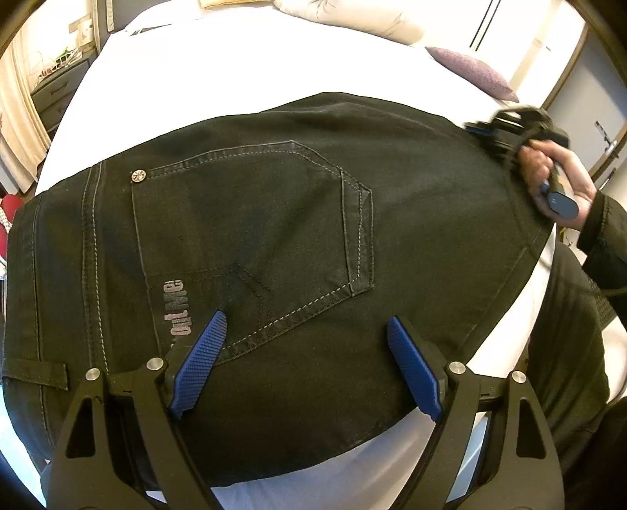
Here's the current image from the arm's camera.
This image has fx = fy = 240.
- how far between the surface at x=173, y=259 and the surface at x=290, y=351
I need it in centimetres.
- 7.6cm
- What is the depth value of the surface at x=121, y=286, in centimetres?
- 10.3cm
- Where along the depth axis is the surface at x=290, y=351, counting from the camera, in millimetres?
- 106mm
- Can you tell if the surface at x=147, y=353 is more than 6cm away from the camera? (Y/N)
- Y
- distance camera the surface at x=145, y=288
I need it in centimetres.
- 10.5cm
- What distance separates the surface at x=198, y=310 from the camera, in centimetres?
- 10.7cm
